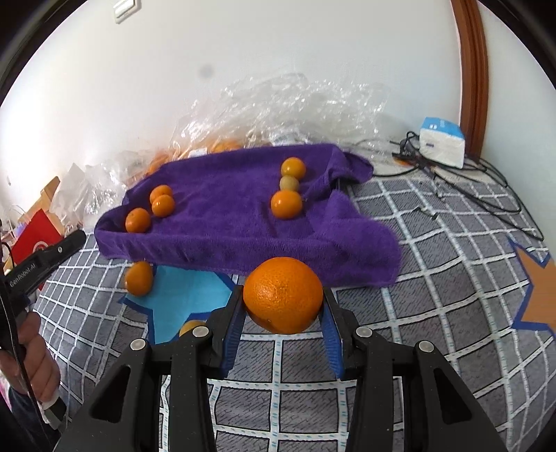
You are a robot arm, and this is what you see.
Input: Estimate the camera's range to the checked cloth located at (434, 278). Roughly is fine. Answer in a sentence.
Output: From the look of it, the checked cloth located at (434, 278) is 15 cm from the camera.
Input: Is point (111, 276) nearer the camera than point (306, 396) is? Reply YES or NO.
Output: NO.
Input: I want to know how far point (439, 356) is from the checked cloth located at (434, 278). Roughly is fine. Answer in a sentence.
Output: Measured in 3D, the distance from point (439, 356) to the checked cloth located at (434, 278) is 12 cm.
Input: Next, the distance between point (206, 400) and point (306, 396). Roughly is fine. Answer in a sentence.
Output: The vector from point (206, 400) to point (306, 396) has a length of 9 cm.
